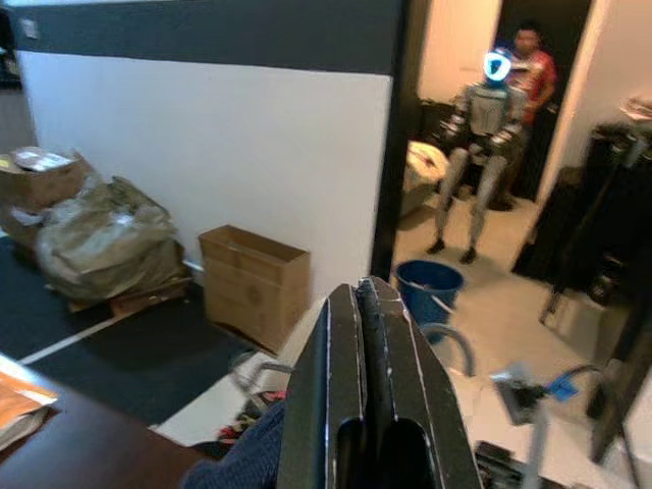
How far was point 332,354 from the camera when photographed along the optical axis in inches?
3.01

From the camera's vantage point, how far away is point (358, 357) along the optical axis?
7.7 cm

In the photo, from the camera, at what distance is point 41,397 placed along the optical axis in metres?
0.465

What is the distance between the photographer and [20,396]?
1.506ft

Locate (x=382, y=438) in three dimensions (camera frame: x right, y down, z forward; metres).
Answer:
(0.009, 0.032, 0.066)

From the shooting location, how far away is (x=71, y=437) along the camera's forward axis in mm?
424

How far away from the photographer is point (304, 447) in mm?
64

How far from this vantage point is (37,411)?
45.0cm

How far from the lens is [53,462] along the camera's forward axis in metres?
0.399

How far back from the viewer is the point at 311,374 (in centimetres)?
7.6

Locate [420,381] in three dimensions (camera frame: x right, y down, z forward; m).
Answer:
(0.016, 0.024, 0.072)
